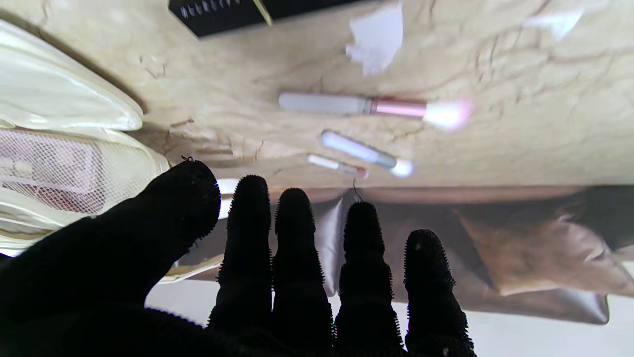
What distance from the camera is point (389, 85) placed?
0.183 meters

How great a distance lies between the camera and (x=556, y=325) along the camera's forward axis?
0.405 m

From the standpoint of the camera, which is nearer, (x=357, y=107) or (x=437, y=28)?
(x=437, y=28)

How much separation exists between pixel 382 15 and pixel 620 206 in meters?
0.562

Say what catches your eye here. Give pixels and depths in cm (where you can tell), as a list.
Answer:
- pink brush [369,107]: 19.5 cm
- thin brush [336,165]: 37.6 cm
- black comb [233,13]
- blue brush [363,154]: 29.8 cm
- white scrap [376,37]: 13.9 cm

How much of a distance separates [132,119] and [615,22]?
30.9cm

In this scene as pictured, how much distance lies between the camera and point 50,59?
0.520ft

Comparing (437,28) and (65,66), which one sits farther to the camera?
(65,66)

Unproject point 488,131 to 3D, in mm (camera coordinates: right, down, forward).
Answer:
(165, -52, 249)

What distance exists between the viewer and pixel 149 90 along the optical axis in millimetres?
204

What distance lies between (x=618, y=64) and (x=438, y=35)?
0.359 ft

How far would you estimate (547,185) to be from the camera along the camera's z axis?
461 mm

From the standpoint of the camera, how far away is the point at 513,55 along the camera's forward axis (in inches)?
5.75

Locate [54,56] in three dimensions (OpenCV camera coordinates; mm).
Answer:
(-153, -79, 159)

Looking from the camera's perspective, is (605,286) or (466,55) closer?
(466,55)

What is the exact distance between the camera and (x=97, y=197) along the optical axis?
0.829ft

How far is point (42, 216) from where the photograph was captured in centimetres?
23.7

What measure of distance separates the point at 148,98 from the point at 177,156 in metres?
0.156
